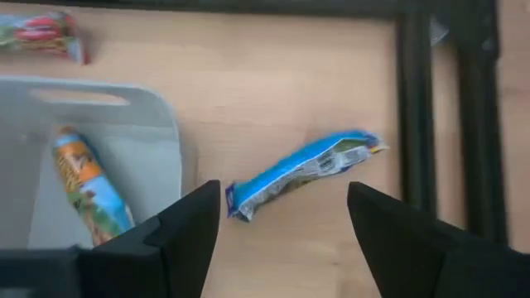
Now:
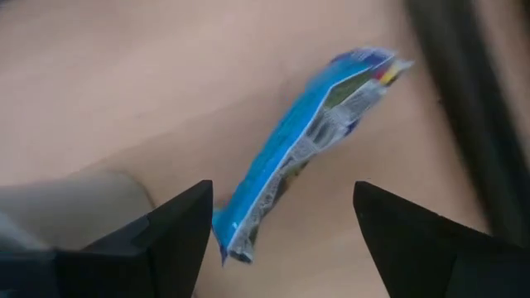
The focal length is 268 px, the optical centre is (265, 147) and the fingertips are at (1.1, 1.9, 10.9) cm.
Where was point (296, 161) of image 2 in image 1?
[304, 173]
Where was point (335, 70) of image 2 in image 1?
[347, 133]
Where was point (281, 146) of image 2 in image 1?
[299, 157]
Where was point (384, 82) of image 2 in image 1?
[372, 151]
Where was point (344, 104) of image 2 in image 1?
[344, 153]
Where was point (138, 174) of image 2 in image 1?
[201, 141]
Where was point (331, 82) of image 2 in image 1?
[343, 136]
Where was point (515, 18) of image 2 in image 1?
[454, 152]
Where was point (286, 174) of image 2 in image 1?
[293, 180]
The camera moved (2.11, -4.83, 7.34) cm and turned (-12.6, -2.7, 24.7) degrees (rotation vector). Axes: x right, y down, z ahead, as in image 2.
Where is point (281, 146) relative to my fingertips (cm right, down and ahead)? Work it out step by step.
In image 1: (299, 157)
Lens distortion: small
Without the rotation = (299, 157) rotated by (12.6, 2.7, -24.7) degrees = (301, 81)
Disparity in y = 81 - 146 = -65 px
Pixels from centre = 81 - 147 = -66 px
Depth = (focal length * move down - pixels from centre * move ahead) / disparity = (268 * (-4.83) - (-66) * 7.34) / (-65) = (-1294.44 - (-484.44)) / (-65) = -810 / (-65) = 12.5 cm
Right of the camera = (x - centre x) * depth / focal length = (281 - 265) * 12.5 / 268 = 0.7 cm
Down from the camera = (y - centre y) * depth / focal length = (146 - 147) * 12.5 / 268 = 0.0 cm
Offset = (right, down, depth) - fingertips = (0.7, 0.0, 12.5) - (1.1, 1.9, 10.9) = (-0.4, -1.9, 1.6) cm
Is that point where the fingertips would close? no
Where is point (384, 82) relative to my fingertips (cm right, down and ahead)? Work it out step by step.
In image 1: (372, 151)
Lens distortion: small
Without the rotation = (372, 151) rotated by (12.6, 2.7, -24.7) degrees = (370, 41)
Disparity in y = 41 - 82 = -41 px
Pixels from centre = 41 - 147 = -106 px
Depth = (focal length * move down - pixels from centre * move ahead) / disparity = (268 * (-4.83) - (-106) * 7.34) / (-41) = (-1294.44 - (-778.04)) / (-41) = -516.4 / (-41) = 12.6 cm
Right of the camera = (x - centre x) * depth / focal length = (384 - 265) * 12.6 / 268 = 5.6 cm
Down from the camera = (y - centre y) * depth / focal length = (82 - 147) * 12.6 / 268 = -3.1 cm
Offset = (right, down, depth) - fingertips = (5.6, -3.1, 12.6) - (1.1, 1.9, 10.9) = (4.5, -5.0, 1.7) cm
Is that point where the fingertips would close? no
